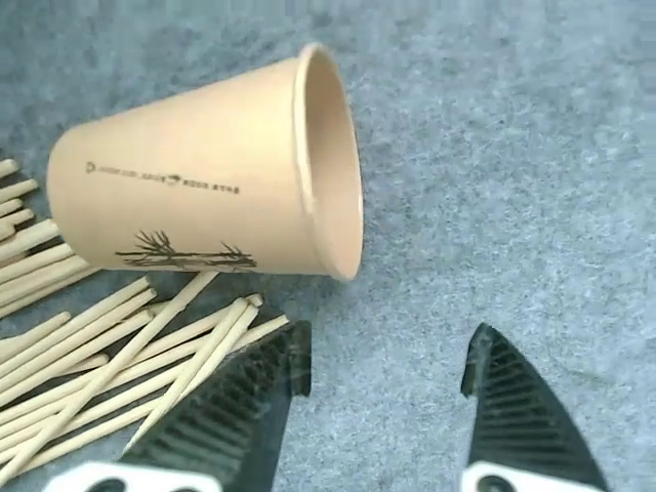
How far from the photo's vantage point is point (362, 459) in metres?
0.22

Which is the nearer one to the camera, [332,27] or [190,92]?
[190,92]

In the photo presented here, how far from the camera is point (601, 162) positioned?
0.598 feet

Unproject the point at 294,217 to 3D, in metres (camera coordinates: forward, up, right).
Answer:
(0.121, 0.008, -0.012)

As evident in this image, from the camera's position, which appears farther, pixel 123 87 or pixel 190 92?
pixel 123 87

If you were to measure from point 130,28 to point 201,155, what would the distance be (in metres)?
0.09

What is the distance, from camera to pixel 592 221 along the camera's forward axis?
0.618 ft

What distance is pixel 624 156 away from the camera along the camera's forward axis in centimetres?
18.1

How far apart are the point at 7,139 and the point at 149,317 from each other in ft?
0.30

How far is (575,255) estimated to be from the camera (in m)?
0.19

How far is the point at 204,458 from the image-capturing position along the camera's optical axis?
80mm

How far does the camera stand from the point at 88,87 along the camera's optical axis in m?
0.18

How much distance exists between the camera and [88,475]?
7.1 cm

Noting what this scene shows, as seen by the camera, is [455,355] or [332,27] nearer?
[332,27]

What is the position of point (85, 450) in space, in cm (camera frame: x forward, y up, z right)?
(22.4, -9.9, -12.3)

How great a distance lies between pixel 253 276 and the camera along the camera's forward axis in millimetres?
199

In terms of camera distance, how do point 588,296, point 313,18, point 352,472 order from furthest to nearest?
point 352,472 > point 588,296 > point 313,18

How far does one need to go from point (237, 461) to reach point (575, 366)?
0.567 ft

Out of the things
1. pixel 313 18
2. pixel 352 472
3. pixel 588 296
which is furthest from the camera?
pixel 352 472

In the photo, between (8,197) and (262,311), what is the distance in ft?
0.38

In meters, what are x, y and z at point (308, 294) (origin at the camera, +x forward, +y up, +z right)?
(0.200, -0.021, -0.014)

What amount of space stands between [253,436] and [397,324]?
4.84 inches

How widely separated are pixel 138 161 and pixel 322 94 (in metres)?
0.06
